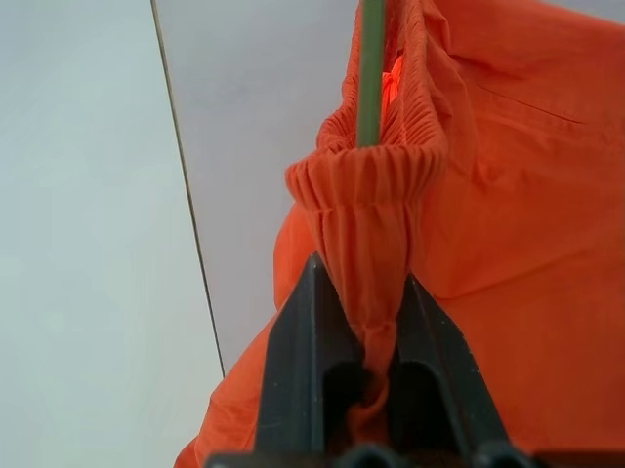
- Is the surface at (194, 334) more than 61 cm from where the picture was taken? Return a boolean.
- False
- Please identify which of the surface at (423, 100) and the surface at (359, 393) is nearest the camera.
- The surface at (359, 393).
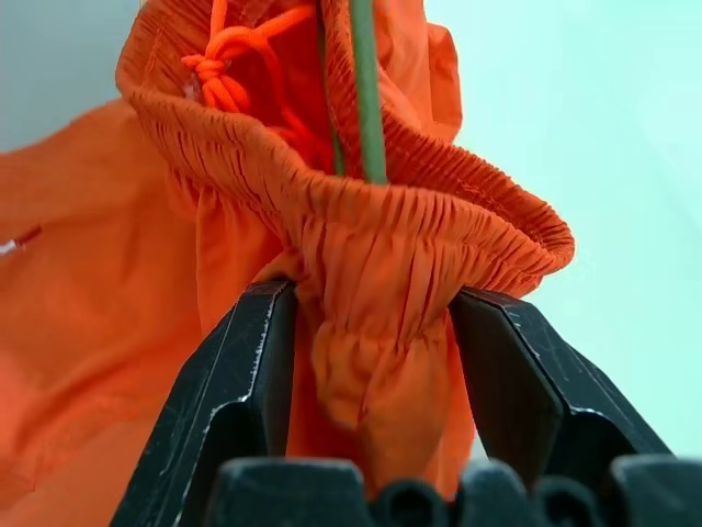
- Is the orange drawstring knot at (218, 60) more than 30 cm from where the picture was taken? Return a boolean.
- False
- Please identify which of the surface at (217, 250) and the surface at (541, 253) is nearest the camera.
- The surface at (541, 253).
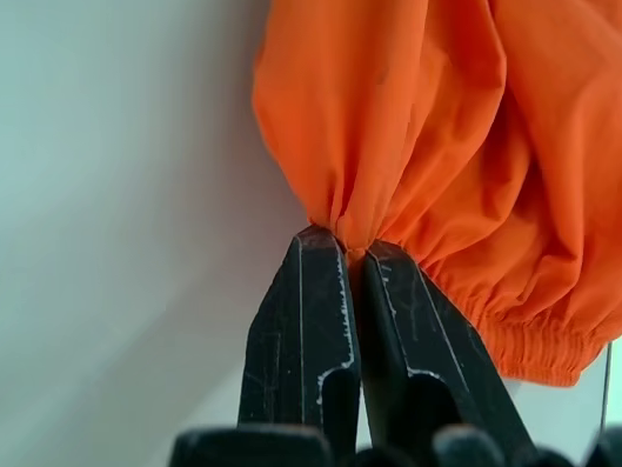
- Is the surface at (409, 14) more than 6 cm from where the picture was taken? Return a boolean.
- True
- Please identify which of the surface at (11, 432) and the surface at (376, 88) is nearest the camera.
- The surface at (376, 88).
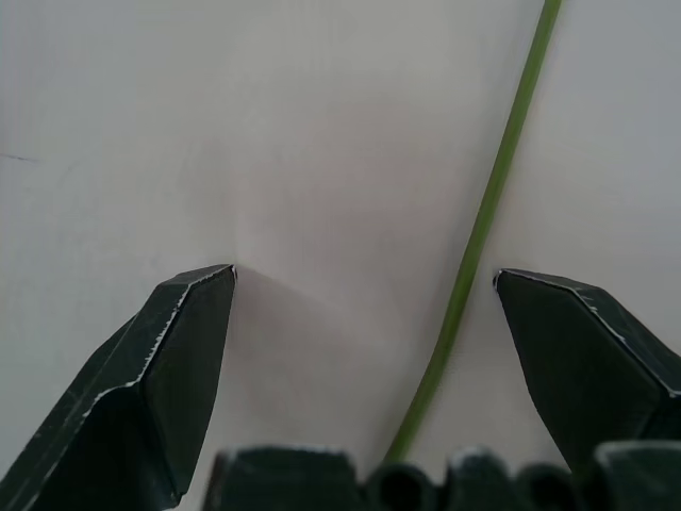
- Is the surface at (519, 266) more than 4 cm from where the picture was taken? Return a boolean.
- True
